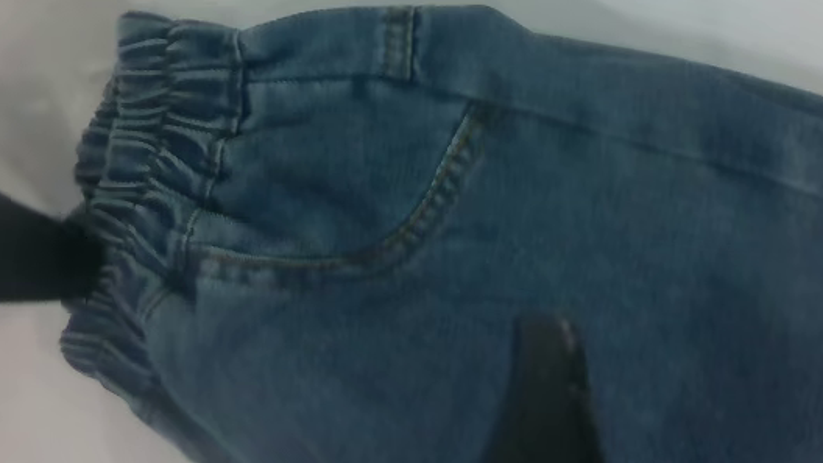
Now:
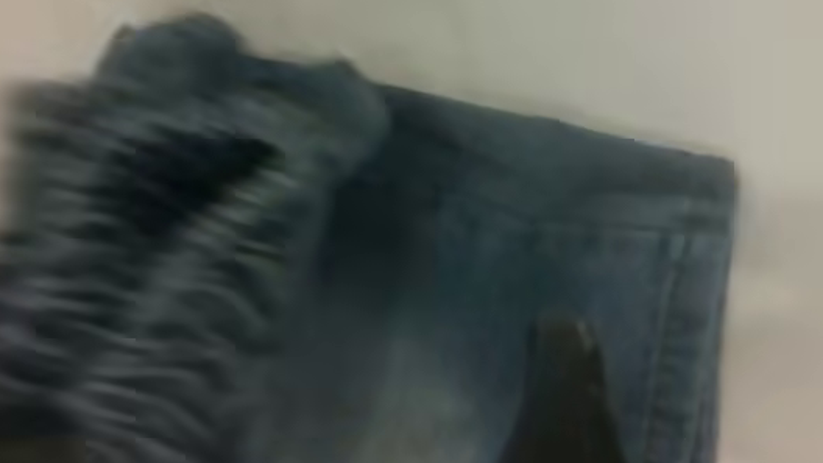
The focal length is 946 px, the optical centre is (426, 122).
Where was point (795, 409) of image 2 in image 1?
out of view
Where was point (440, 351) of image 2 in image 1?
out of view
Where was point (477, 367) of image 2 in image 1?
out of view
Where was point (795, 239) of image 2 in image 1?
out of view
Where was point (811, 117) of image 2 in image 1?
out of view
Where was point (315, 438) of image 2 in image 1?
out of view
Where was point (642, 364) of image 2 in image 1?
out of view
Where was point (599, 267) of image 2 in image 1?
out of view
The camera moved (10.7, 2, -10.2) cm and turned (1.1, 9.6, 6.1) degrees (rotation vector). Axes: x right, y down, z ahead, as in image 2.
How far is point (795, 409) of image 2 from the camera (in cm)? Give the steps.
Match in image 1: out of view, so can't triangulate
Estimated depth: about 35.4 cm
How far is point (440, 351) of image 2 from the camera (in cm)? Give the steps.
Match in image 1: out of view, so can't triangulate
Estimated depth: about 37.7 cm
